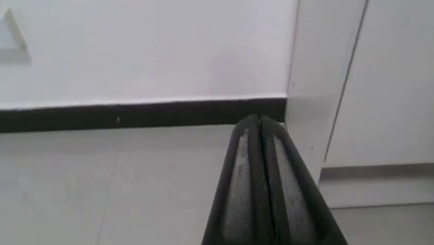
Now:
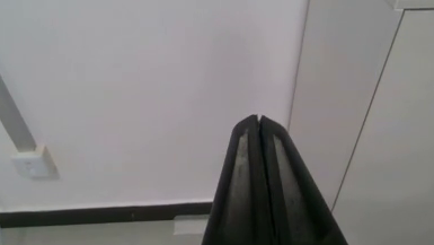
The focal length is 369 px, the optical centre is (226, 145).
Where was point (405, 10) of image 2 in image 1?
out of view
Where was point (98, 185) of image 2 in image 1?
[75, 73]
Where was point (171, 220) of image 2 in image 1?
[163, 127]
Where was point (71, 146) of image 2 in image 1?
[40, 8]
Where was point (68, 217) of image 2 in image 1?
[42, 119]
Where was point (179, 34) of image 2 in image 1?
out of view
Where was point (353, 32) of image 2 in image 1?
out of view
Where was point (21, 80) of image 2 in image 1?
out of view
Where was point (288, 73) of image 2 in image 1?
out of view
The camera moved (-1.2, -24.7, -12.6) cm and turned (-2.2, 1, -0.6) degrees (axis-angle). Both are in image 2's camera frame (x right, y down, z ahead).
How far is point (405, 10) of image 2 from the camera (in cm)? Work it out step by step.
In image 1: out of view, so can't triangulate
Depth ≈ 29.2 cm
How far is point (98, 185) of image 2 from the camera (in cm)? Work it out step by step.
In image 1: (75, 73)
Lens distortion: small
Corrected for the turn = (75, 73) rotated by (2.2, -1, 0.6) degrees = (67, 56)
Parallax in y = 56 - 185 = -129 px
Pixels from centre = 56 - 145 = -89 px
Depth = (focal length × move down - pixels from centre × move ahead) / parallax = (369 × (-24.7) - (-89) × (-12.6)) / (-129) = (-9114.3 - 1121.4) / (-129) = -10235.7 / (-129) = 79.3 cm
